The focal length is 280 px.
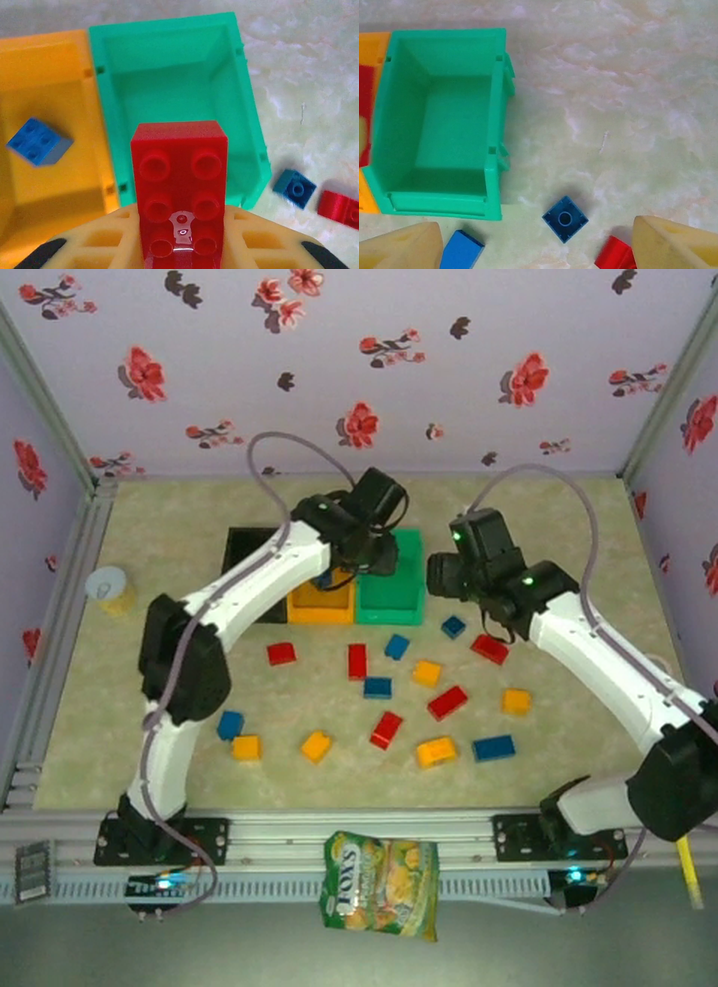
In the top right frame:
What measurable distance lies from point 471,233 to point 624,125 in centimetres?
20.2

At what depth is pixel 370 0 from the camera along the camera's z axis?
0.393m

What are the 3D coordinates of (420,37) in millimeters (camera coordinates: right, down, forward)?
(-119, -98, 271)

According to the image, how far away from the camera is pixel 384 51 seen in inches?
10.65

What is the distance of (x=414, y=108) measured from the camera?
0.305 m

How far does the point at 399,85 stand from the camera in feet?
0.902

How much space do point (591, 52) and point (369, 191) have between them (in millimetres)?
285

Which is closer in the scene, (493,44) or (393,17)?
(493,44)

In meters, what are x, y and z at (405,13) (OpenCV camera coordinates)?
(-0.190, -0.172, 0.381)

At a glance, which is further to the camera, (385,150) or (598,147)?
(598,147)

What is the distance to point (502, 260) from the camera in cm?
28.0

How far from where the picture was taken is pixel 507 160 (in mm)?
302

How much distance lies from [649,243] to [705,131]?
0.881 ft

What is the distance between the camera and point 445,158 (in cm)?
31.1

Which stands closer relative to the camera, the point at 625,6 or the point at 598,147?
the point at 598,147

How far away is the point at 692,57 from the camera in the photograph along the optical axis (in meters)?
0.329

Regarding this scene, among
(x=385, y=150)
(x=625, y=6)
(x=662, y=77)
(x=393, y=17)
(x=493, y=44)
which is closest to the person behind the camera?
(x=385, y=150)

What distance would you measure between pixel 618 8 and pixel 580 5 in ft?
0.164

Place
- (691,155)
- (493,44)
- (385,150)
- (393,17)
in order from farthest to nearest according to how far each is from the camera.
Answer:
(393,17), (691,155), (493,44), (385,150)

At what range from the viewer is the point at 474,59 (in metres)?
0.303

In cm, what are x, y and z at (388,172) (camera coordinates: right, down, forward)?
(-14.4, 3.6, 26.1)

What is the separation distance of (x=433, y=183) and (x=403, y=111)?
8.4 centimetres

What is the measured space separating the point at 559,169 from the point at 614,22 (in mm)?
202
